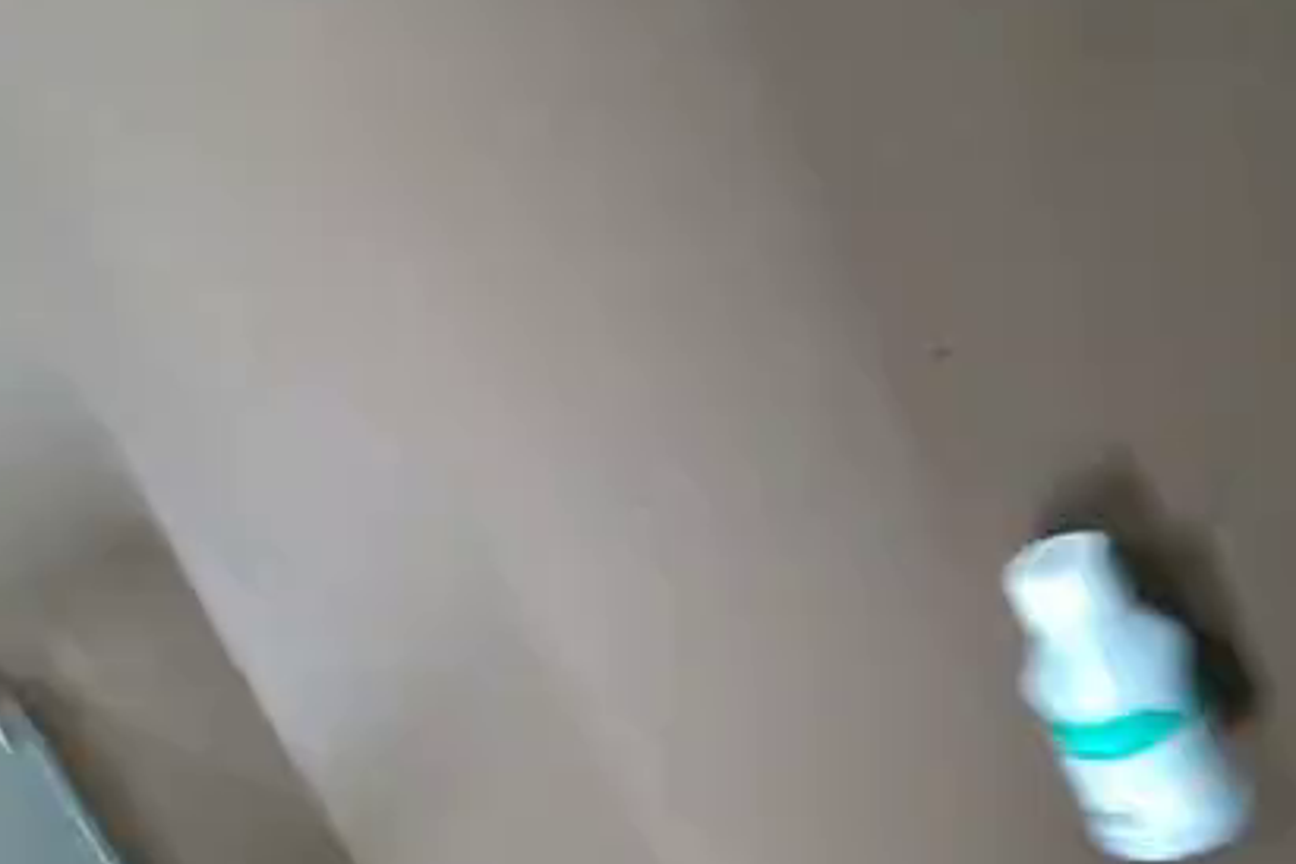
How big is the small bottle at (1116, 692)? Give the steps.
Real span ≈ 10.5 cm
Opposite edges: (1057, 537), (1180, 858)
Span in pixels = √((1180 - 1057)² + (858 - 537)²) = 344 px
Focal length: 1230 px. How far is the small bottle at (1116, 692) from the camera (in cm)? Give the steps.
Depth = focal length · real span / span in pixels = 1230 · 10.5 / 344 = 37.5 cm
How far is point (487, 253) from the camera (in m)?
0.36
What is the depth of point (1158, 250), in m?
0.35
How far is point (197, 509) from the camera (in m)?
0.39
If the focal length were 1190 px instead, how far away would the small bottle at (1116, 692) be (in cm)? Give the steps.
Depth = focal length · real span / span in pixels = 1190 · 10.5 / 344 = 36.3 cm
